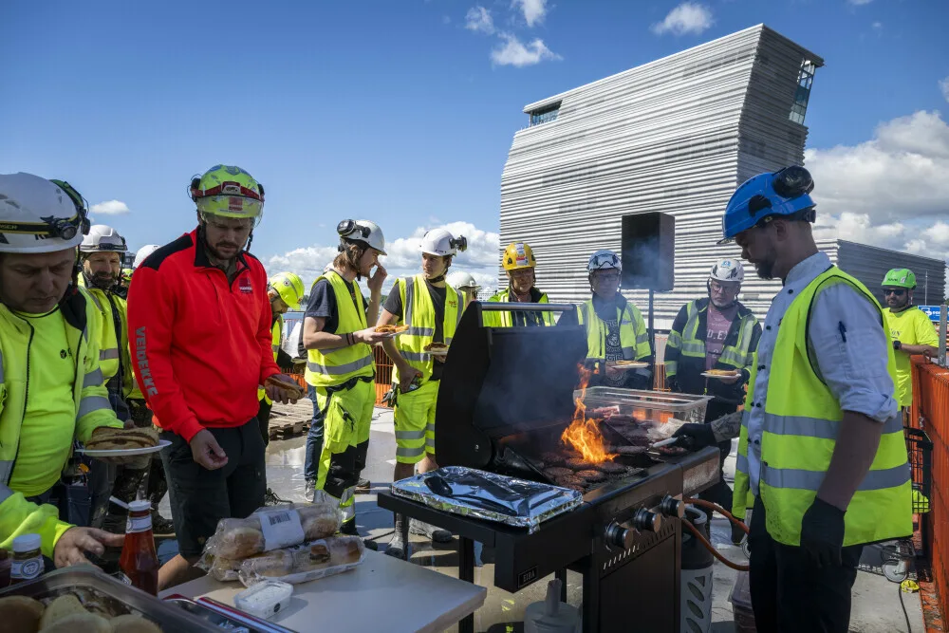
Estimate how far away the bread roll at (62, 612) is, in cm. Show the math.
Edge pixels: (40, 629), (86, 609)
Real size ~ 9.7 cm
Size in pixels = sqrt((86 - 40)**2 + (629 - 609)**2) = 50 px
Focal length ~ 570 px
Distance from the camera = focal length * real size / size in pixels = 570 * 9.7 / 50 = 110.6 cm
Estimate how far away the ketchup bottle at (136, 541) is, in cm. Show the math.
Edge pixels: (138, 500), (151, 594)
Real size ~ 23.4 cm
Size in pixels = sqrt((151 - 138)**2 + (594 - 500)**2) = 95 px
Distance from the camera = focal length * real size / size in pixels = 570 * 23.4 / 95 = 140.4 cm
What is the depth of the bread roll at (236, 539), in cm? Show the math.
Edge pixels: (208, 541), (264, 541)
Real size ~ 16.3 cm
Size in pixels = 264 - 208 = 56 px
Distance from the camera = focal length * real size / size in pixels = 570 * 16.3 / 56 = 165.9 cm
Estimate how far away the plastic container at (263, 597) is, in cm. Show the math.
Edge pixels: (234, 599), (290, 599)
Real size ~ 14.7 cm
Size in pixels = 290 - 234 = 56 px
Distance from the camera = focal length * real size / size in pixels = 570 * 14.7 / 56 = 149.6 cm
